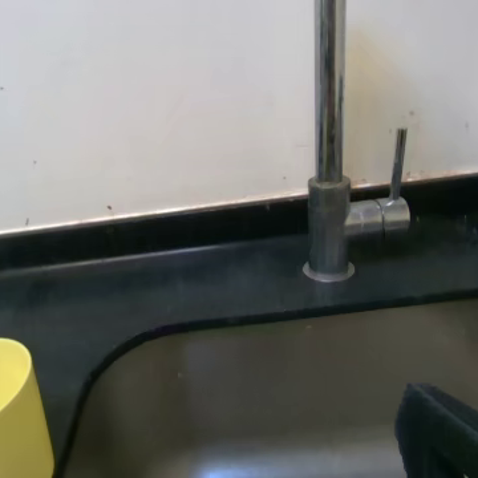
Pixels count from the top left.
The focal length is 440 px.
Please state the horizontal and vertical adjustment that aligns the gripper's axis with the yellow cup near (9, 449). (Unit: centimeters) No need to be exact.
Move the gripper 9 cm to the left and 12 cm down.

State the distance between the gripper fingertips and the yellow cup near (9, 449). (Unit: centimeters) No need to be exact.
Around 17 cm to the yellow cup near (9, 449).

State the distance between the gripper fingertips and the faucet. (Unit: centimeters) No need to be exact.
Around 33 cm to the faucet.

